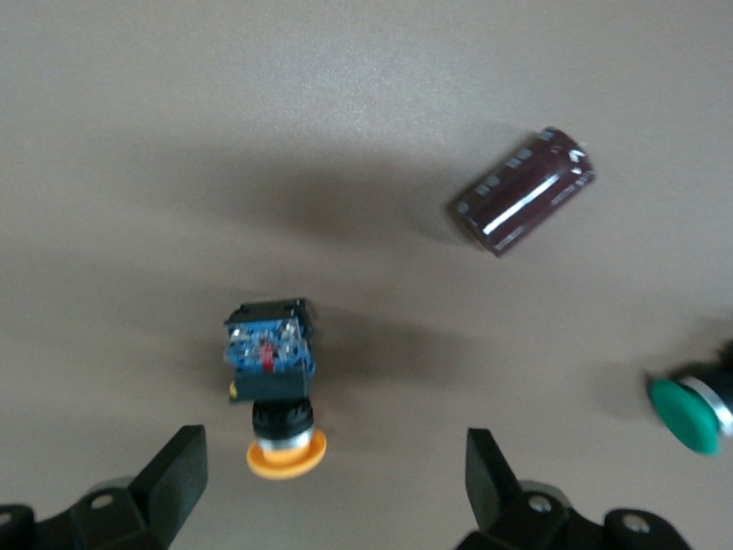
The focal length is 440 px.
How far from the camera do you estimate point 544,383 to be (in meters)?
0.231

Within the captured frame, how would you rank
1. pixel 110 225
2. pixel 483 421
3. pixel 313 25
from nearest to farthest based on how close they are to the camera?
pixel 313 25 < pixel 110 225 < pixel 483 421

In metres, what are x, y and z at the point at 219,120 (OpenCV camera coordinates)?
(-0.066, -0.068, 0.193)

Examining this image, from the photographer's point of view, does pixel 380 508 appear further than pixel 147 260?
Yes

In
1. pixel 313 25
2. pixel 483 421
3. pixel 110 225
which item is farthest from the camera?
pixel 483 421

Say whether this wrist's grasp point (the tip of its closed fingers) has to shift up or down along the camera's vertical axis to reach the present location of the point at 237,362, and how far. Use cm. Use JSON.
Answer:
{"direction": "up", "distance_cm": 2.2}

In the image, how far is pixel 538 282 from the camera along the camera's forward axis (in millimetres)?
215

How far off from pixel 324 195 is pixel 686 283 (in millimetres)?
182

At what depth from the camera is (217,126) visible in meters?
0.193

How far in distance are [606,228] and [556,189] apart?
47 mm

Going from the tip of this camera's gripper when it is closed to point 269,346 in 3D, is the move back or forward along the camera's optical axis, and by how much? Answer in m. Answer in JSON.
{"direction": "forward", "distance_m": 0.032}

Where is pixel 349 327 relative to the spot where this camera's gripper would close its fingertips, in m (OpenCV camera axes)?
(0.001, -0.035, 0.058)

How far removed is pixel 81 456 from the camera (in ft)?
0.794

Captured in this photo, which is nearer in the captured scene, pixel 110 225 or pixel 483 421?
pixel 110 225

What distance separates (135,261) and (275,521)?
0.547 feet

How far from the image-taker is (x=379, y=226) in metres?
0.207

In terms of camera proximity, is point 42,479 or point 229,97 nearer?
point 229,97

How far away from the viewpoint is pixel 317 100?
0.626ft

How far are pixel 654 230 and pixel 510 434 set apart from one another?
0.127 meters

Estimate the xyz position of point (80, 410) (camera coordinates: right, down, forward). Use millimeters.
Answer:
(-154, 71, 234)

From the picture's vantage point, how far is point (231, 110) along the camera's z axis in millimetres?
192

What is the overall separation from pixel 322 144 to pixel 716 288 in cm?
20.4

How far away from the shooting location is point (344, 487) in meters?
0.250

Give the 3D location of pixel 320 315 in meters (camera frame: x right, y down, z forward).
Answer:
(-0.024, 0.019, 0.220)

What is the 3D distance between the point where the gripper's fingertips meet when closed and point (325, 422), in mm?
77

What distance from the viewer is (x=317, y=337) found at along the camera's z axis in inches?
8.79

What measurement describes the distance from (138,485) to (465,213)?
147 mm
